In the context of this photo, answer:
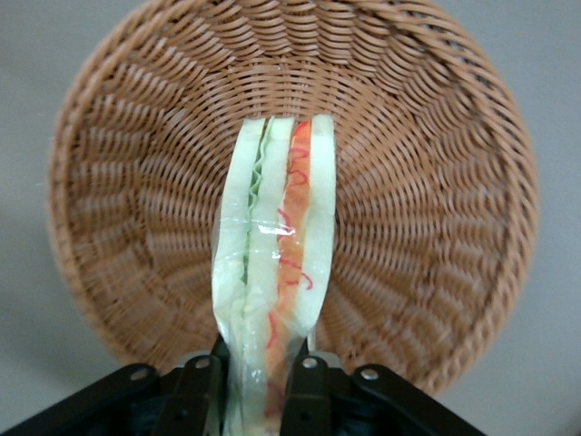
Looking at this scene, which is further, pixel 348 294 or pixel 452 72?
pixel 348 294

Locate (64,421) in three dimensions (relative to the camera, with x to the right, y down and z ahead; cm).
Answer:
(-5.8, 5.1, 9.0)

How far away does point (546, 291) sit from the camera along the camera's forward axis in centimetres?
26.6

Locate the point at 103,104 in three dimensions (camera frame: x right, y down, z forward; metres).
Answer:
(-0.112, -0.069, 0.206)

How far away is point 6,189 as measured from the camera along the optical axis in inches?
10.83

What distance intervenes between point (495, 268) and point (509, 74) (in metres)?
0.128

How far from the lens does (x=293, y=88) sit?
22.7 cm

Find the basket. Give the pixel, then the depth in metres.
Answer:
[436, 209], 0.240 metres

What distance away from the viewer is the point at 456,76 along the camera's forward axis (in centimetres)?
18.1

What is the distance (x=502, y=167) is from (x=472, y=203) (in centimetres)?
3.1

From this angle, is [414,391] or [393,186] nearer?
[414,391]

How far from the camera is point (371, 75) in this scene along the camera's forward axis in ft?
0.718

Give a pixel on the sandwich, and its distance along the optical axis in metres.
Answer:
(273, 273), 0.143 metres

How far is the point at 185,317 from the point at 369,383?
20.1 centimetres

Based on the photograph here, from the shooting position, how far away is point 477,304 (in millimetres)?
217

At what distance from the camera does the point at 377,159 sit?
235 millimetres

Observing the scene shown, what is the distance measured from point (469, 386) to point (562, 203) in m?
0.163

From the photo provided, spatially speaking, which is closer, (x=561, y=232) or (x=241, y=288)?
(x=241, y=288)

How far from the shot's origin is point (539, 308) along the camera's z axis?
27.0 centimetres
